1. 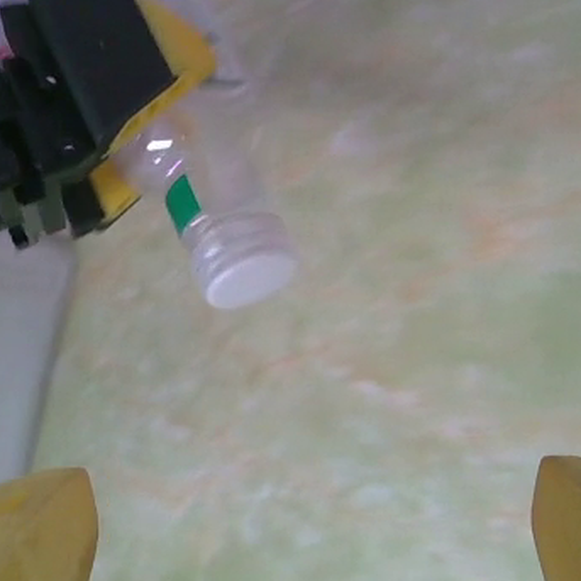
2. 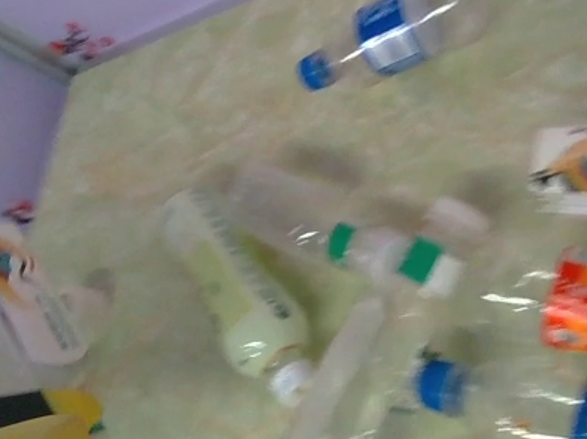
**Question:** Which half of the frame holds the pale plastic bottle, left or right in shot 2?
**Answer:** right

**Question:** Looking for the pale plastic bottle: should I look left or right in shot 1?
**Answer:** left

